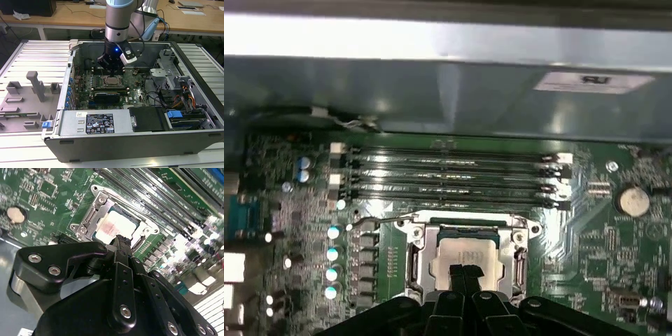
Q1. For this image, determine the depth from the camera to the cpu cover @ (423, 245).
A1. Around 19.0 cm

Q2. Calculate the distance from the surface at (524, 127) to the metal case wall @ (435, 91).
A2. Around 7.5 cm

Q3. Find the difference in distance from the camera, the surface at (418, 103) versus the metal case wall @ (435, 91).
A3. Around 2.1 cm

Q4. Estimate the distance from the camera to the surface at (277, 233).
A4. Around 19.1 cm

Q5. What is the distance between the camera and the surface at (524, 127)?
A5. Around 16.4 cm

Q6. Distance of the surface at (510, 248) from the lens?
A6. Around 18.8 cm

